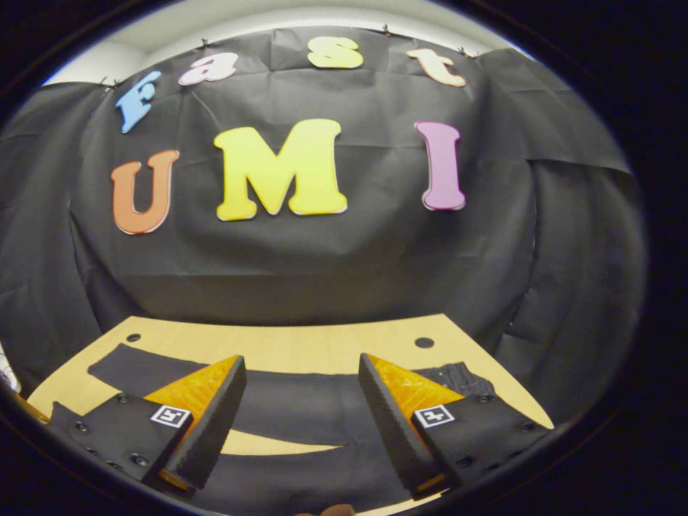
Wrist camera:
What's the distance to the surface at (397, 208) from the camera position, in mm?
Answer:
620 mm
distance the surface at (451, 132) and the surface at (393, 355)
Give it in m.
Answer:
0.768 m
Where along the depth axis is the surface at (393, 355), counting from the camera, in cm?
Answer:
51.5 cm
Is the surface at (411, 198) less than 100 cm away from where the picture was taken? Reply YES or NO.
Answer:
YES
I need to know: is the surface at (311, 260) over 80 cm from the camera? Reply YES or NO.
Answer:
NO
